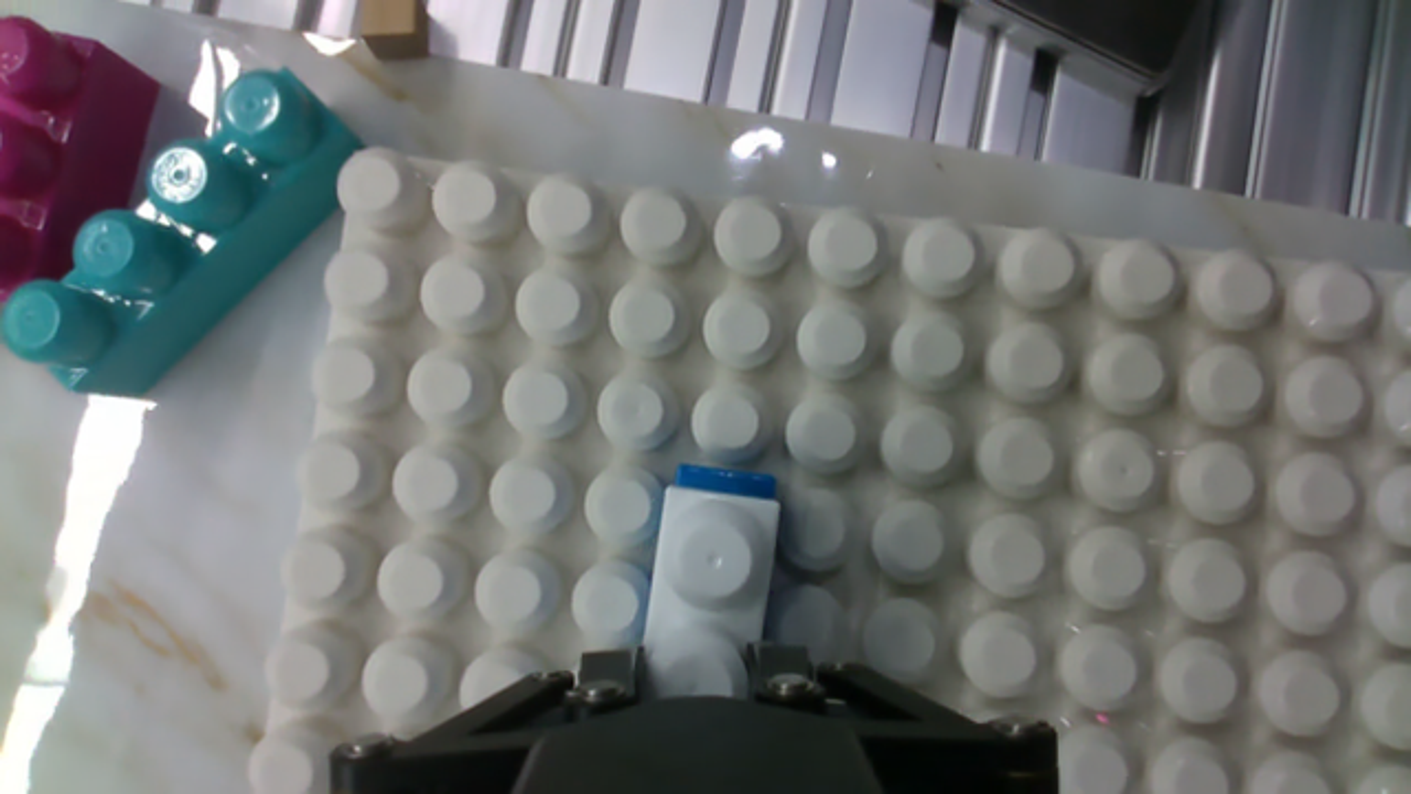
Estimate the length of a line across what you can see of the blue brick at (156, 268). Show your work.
True size ≈ 12.2 cm
Edge pixels: (52, 369), (325, 106)
Apparent size = √((325 - 52)² + (369 - 106)²) = 379 px
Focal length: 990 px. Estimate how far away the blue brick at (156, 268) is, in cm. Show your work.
Distance from the camera = focal length × true size / apparent size = 990 × 12.2 / 379 = 31.9 cm
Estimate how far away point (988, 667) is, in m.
0.317
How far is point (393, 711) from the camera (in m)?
0.317
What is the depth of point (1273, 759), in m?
0.315
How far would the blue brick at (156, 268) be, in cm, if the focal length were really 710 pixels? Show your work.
Distance from the camera = focal length × true size / apparent size = 710 × 12.2 / 379 = 22.9 cm
